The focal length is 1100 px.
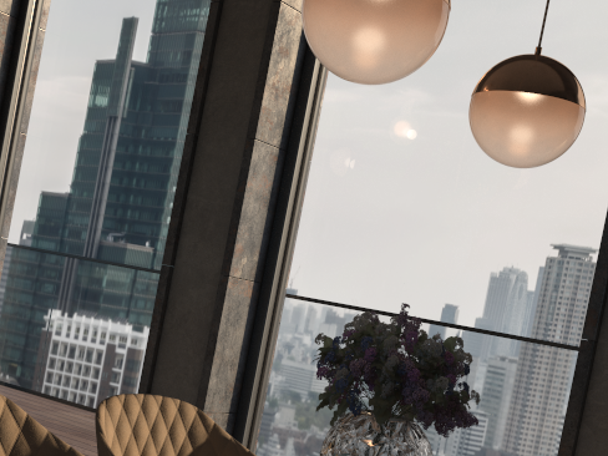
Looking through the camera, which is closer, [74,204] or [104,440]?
[104,440]

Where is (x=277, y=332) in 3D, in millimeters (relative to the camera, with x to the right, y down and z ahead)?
(-120, 467, 4938)

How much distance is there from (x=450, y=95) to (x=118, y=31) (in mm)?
1915

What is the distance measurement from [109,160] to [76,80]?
52cm

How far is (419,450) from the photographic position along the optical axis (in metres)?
2.03

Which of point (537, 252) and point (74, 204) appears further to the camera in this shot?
point (74, 204)

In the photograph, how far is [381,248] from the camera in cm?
474

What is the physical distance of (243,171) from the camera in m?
4.80

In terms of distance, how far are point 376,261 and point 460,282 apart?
390 millimetres

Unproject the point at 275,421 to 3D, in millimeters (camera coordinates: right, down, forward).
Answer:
(-123, 863, 4868)

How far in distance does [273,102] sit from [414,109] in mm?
607

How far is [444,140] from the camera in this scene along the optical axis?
15.3ft

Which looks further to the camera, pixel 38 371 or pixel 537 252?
pixel 38 371

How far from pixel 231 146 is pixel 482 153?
1.08m

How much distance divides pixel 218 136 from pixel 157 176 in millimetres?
621

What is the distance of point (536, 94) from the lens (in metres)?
2.33

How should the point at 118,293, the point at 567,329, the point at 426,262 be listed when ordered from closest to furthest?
the point at 567,329
the point at 426,262
the point at 118,293

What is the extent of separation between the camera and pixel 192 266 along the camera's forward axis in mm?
4902

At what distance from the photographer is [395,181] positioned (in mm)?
4754

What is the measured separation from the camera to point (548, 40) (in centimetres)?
451

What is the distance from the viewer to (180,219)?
195 inches

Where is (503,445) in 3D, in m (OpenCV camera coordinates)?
(0.78, 0.85, 4.33)

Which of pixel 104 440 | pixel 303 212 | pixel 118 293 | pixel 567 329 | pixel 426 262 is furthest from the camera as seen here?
pixel 118 293
